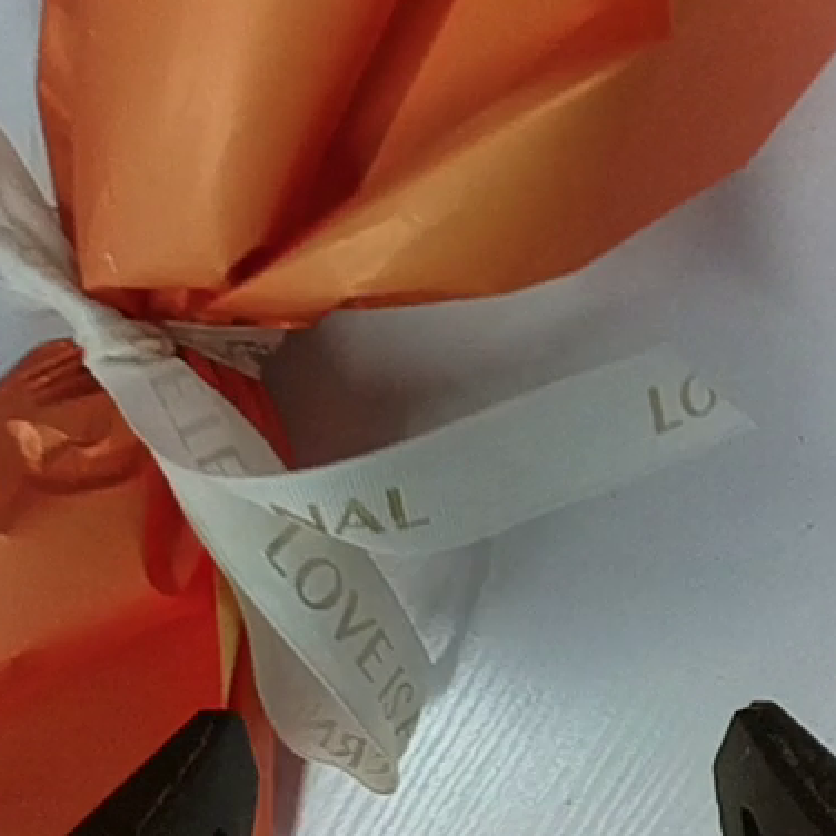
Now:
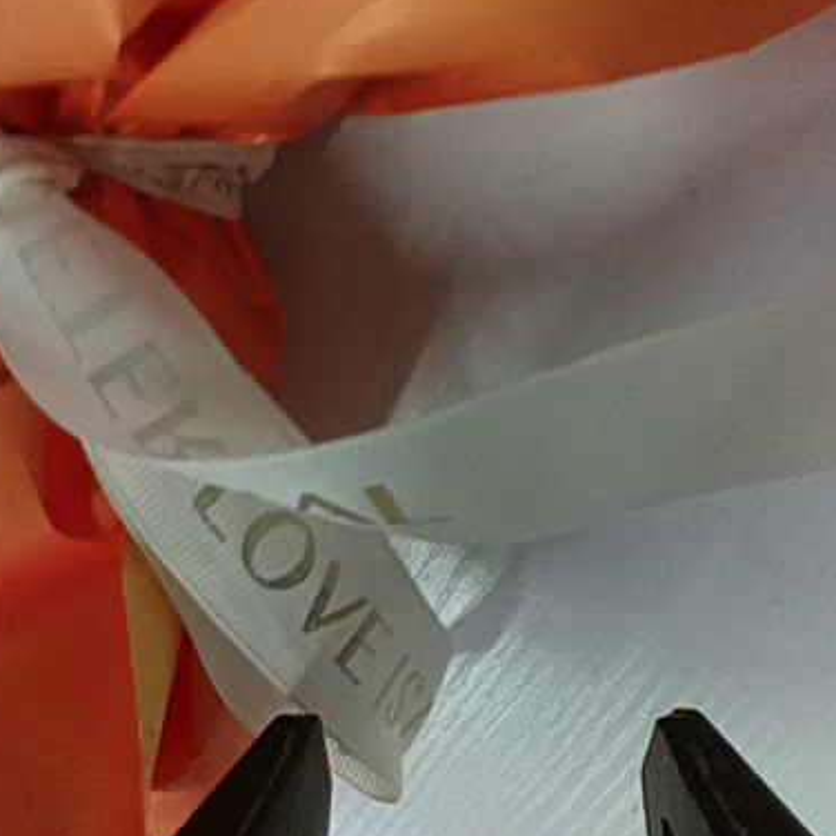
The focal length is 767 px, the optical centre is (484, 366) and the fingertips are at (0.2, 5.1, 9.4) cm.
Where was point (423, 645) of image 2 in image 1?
[403, 656]
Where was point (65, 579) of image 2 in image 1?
[157, 628]
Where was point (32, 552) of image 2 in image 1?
[133, 606]
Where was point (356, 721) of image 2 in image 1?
[367, 712]
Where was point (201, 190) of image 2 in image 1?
[243, 358]
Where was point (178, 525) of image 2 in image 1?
[253, 564]
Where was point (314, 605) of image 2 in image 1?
[342, 622]
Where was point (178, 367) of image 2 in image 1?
[248, 463]
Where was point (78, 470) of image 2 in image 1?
[170, 548]
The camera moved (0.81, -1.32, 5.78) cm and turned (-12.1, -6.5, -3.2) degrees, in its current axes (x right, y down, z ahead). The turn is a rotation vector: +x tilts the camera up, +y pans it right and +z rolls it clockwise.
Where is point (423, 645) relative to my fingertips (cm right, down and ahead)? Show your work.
Same point in image 1: (403, 656)
Lens distortion: small
Without the rotation = (403, 656) rotated by (12.1, 6.5, 3.2) degrees = (482, 479)
Parallax in y = 479 − 645 = -166 px
Pixels from centre = 479 − 366 = 113 px
Depth = (focal length × move down − pixels from centre × move ahead) ÷ parallax = (767 × (-1.32) − 113 × 5.78) ÷ (-166) = (-1012.44 − 653.14) ÷ (-166) = -1665.58 ÷ (-166) = 10.0 cm
Right of the camera ≈ -0.8 cm
Down from the camera ≈ 3.8 cm
From the fingertips = (right, down, depth) − fingertips = (-0.8, 3.8, 10.0) − (0.2, 5.1, 9.4) = (-1.0, -1.3, 0.6) cm
Between the fingers? maybe
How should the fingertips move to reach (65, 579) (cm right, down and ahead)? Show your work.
Same point in image 1: (157, 628)
Lens distortion: large, but it has little effect on this depth
Without the rotation = (157, 628) rotated by (12.1, 6.5, 3.2) degrees = (259, 436)
Parallax in x = 259 − 65 = 194 px
Pixels from centre = 259 − 484 = -225 px
Depth = (focal length × move right − pixels from centre × move ahead) ÷ parallax = (767 × 0.81 − (-225) × 5.78) ÷ 194 = (621.27 − (-1300.5)) ÷ 194 = 1921.77 ÷ 194 = 9.9 cm
Right of the camera ≈ -6.2 cm
Down from the camera ≈ 3.1 cm
From the fingertips = (right, down, depth) − fingertips = (-6.2, 3.1, 9.9) − (0.2, 5.1, 9.4) = (-6.4, -2.0, 0.5) cm
Between the fingers? no
